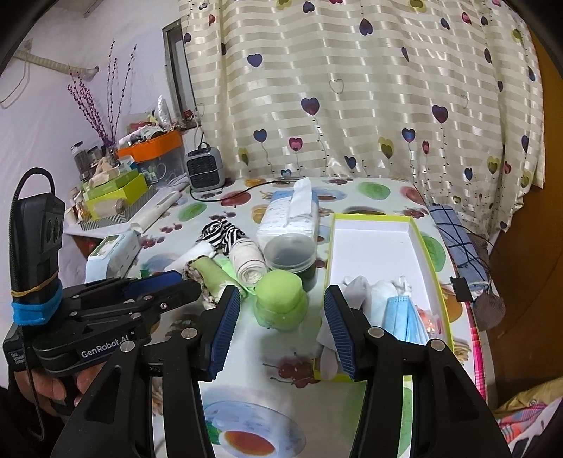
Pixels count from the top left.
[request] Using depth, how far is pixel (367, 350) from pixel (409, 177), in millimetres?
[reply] Approximately 734 millimetres.
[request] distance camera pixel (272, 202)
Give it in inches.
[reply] Roughly 15 inches.
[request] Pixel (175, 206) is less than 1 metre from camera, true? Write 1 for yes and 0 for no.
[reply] 1
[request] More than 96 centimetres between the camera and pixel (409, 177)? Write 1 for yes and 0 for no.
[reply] 0
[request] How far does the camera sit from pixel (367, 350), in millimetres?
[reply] Around 70 millimetres.
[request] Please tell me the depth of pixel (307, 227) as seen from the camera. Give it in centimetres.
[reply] That's 31 centimetres.
